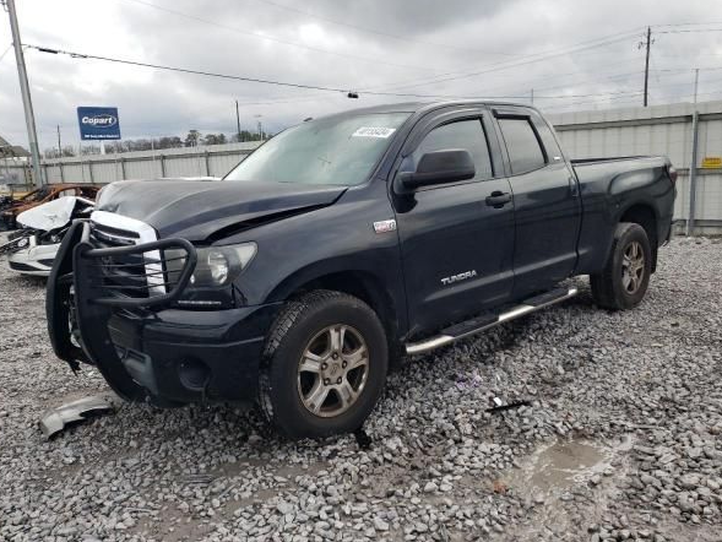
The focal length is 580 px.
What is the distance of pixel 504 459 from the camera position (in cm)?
305

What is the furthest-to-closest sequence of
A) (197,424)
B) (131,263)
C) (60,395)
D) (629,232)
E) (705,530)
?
1. (629,232)
2. (60,395)
3. (197,424)
4. (131,263)
5. (705,530)

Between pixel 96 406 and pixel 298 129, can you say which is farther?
pixel 298 129

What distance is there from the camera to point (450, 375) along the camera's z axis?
4.14 meters

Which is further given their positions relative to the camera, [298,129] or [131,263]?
[298,129]

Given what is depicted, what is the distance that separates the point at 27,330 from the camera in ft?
19.9

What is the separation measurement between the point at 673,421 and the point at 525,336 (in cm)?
168

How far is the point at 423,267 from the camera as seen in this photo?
3.56m

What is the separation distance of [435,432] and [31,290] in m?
7.33

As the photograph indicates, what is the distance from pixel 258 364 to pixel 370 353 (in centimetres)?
68

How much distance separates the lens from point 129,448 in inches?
131

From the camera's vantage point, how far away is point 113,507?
9.02 ft

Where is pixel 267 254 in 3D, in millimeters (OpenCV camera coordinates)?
(-462, -82, 2871)

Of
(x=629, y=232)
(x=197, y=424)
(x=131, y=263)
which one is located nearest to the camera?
(x=131, y=263)

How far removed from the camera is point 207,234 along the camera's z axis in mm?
2834

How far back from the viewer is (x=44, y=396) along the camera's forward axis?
4.16 meters

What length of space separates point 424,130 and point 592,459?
7.23ft

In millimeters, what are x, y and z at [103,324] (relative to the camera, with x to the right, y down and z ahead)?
(-1345, 278, 3020)

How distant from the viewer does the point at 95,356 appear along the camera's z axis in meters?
3.03

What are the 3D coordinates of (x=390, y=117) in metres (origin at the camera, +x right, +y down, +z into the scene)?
(0.20, -1.04, 3.91)

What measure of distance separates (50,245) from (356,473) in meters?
7.38

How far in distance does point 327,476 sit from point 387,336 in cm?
95

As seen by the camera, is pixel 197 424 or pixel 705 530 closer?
pixel 705 530
